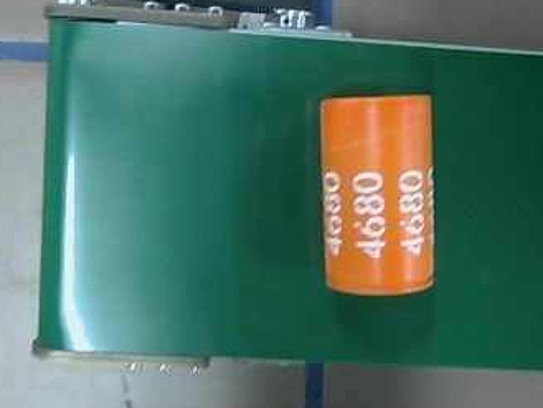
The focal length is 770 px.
What distance separates the spot at pixel (494, 20) from the camera, in centimeters? Return JSON.
Answer: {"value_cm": 41.6}
Compute the depth of the spot at pixel (86, 279) in camera coordinates. I need it in centimeters. Return JSON.
Answer: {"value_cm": 34.0}
When you look at this picture and think about how far things are from the camera, which would you say is nearer, the spot at pixel (363, 407) or the spot at pixel (91, 119)? Return JSON.
Answer: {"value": "spot at pixel (91, 119)"}
What depth would a depth sensor at the camera report for the spot at pixel (522, 365), in centimeters? Return JSON.
Answer: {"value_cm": 35.7}
Depth estimate for the spot at pixel (533, 359), please. I need it in centimeters. Return JSON.
Answer: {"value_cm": 35.7}
